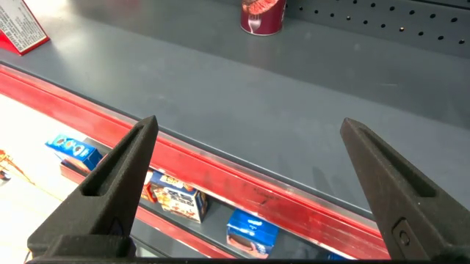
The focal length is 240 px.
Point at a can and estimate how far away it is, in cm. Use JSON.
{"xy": [261, 11], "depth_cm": 34.6}
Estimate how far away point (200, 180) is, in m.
0.278
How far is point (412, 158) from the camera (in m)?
0.260
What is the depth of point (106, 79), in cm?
30.7
